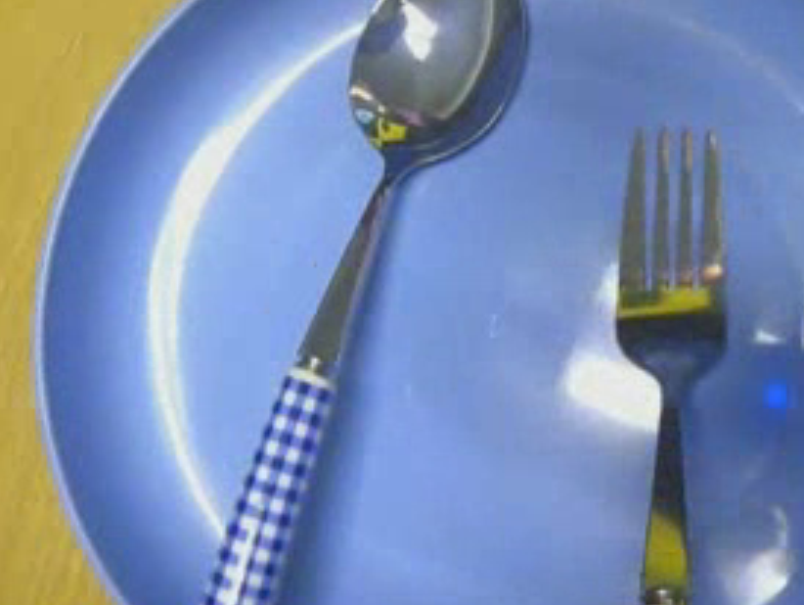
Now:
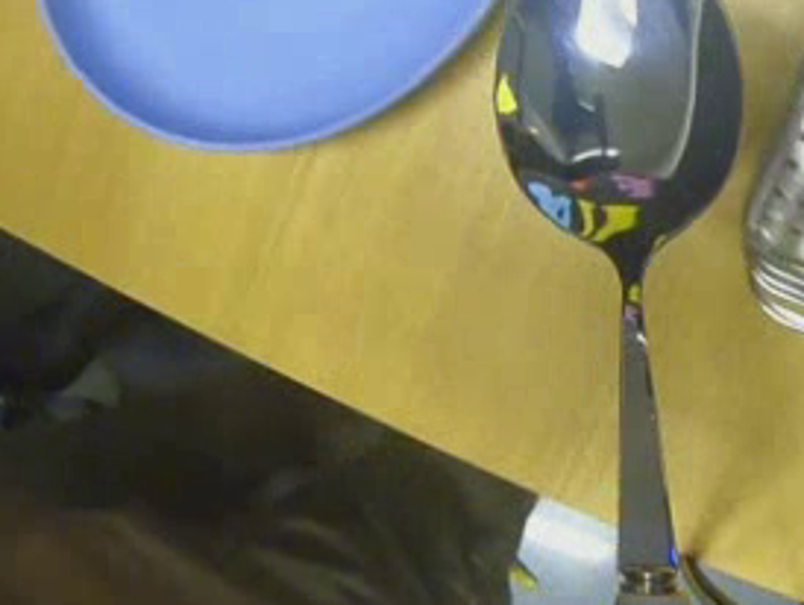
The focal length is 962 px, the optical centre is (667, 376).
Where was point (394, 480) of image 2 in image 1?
out of view
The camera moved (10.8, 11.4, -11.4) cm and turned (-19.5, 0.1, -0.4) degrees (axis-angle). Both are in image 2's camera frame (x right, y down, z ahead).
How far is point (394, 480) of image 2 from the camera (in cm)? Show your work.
In image 1: out of view, so can't triangulate
Estimated depth: about 58.9 cm
